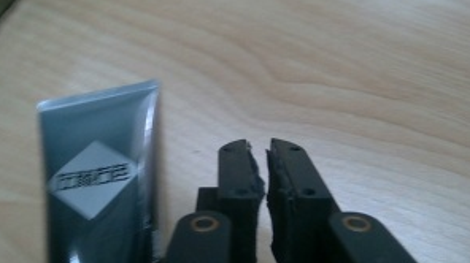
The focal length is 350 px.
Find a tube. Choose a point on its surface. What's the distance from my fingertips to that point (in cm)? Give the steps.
Where the fingertips would meet: pixel (256, 168), depth: about 11.2 cm
Tube: pixel (100, 189), depth: about 14.4 cm
Ahead = object depth - fingertip depth = 14.4 - 11.2 = 3.2 cm
Right of the fingertips: about -6.3 cm
Down from the fingertips: about 1.1 cm
Total distance = sqrt(ahead^2 + right^2 + down^2) = sqrt(3.2^2 + (-6.3)^2 + 1.1^2) = 7.2 cm
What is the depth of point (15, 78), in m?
0.191
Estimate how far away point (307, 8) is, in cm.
19.7
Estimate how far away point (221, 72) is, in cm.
18.6
